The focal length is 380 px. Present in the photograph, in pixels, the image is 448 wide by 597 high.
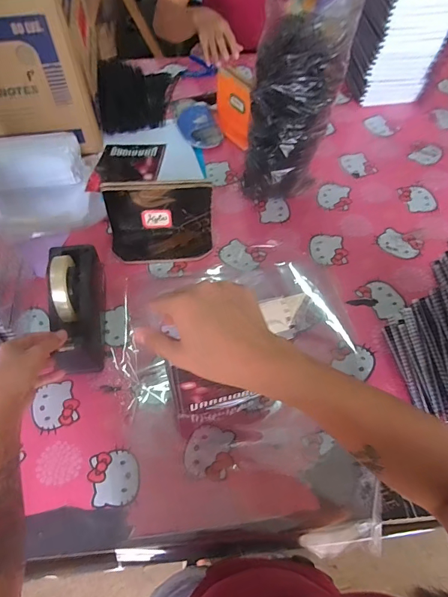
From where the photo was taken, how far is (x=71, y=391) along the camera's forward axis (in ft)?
1.981

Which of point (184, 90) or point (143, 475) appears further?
point (184, 90)

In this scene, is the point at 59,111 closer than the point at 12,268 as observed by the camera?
No

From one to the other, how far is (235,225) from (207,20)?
575mm

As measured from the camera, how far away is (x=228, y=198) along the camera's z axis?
880 millimetres

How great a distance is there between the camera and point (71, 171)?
83.2cm

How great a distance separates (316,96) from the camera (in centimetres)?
69.0

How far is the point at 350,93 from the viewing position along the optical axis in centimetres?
109.3

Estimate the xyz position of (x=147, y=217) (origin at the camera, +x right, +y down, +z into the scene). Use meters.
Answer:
(-0.150, -0.152, 0.758)

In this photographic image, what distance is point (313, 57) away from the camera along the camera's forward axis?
64.9 centimetres

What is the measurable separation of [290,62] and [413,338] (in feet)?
1.566

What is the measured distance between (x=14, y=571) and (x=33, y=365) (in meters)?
0.230

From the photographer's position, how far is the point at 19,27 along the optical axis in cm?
72.2

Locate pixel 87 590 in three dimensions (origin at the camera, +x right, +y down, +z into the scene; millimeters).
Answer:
(-450, 965, 1144)

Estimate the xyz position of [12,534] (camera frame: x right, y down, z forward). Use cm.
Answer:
(-21.4, 23.9, 35.3)

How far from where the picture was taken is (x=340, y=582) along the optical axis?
120.8cm

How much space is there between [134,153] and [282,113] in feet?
1.259

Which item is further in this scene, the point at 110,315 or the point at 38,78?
the point at 38,78

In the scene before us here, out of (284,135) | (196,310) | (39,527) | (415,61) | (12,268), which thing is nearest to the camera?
(196,310)

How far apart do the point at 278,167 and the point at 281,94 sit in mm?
132

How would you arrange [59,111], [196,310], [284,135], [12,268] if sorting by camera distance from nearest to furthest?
[196,310] → [12,268] → [284,135] → [59,111]

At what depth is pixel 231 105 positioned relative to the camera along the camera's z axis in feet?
3.180

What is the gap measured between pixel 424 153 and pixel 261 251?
1.640 ft
